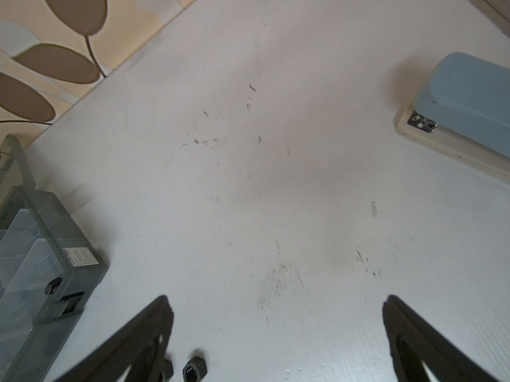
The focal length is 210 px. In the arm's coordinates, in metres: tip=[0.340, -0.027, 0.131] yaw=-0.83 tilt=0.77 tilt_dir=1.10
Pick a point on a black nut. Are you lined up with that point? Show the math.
Black nut: pixel (194, 366)
Spot straight below the gripper: (316, 275)
Gap right in the image ≈ -0.125 m
Gap up in the image ≈ -0.086 m
Image right, in the arm's axes = (cos(yaw), sin(yaw)) = (cos(-0.83), sin(-0.83)) = (0.675, -0.738)
Image up, in the arm's axes = (-sin(yaw), cos(yaw)) = (0.738, 0.675)
Move = gap right * image right + gap up * image up = -0.125 * (0.675, -0.738) + (-0.086) * (0.738, 0.675) = (-0.148, 0.034) m
New position = tip + move = (0.340, -0.027) + (-0.148, 0.034) = (0.192, 0.007) m
Length of the move = sqrt((-0.148)^2 + 0.034^2) = 0.152 m
Lined up (within 0.02 m)? 0.152 >= 0.02, so no
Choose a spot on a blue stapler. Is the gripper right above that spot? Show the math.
Blue stapler: pixel (490, 116)
Spot straight below the gripper: (316, 275)
Gap right in the image ≈ 0.120 m
Gap up in the image ≈ 0.099 m
Image right, in the arm's axes = (cos(yaw), sin(yaw)) = (cos(-0.83), sin(-0.83)) = (0.675, -0.738)
Image up, in the arm's axes = (-sin(yaw), cos(yaw)) = (0.738, 0.675)
Move = gap right * image right + gap up * image up = 0.120 * (0.675, -0.738) + 0.099 * (0.738, 0.675) = (0.154, -0.022) m
New position = tip + move = (0.340, -0.027) + (0.154, -0.022) = (0.494, -0.049) m
Length of the move = sqrt(0.154^2 + (-0.022)^2) = 0.156 m
Lined up (within 0.02 m)? 0.156 >= 0.02, so no
